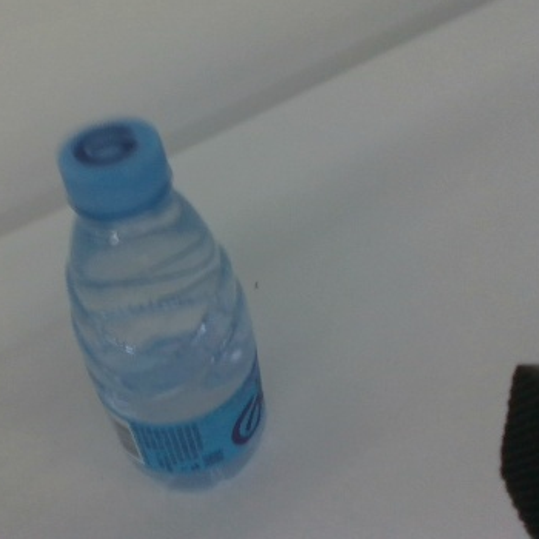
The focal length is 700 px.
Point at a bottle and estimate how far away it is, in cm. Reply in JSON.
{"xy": [162, 325], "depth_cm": 21.7}
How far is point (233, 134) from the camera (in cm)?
45.3
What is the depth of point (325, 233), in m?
0.378
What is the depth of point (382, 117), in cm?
43.8
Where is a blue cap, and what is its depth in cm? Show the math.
Location: (114, 167)
Edge pixels: (65, 185), (163, 152)
Size in the image = √((163 - 65)² + (185 - 152)²) = 103 px
Real size ≈ 2.8 cm
Depth = focal length × real size / size in the image = 700 × 2.8 / 103 = 19.0 cm
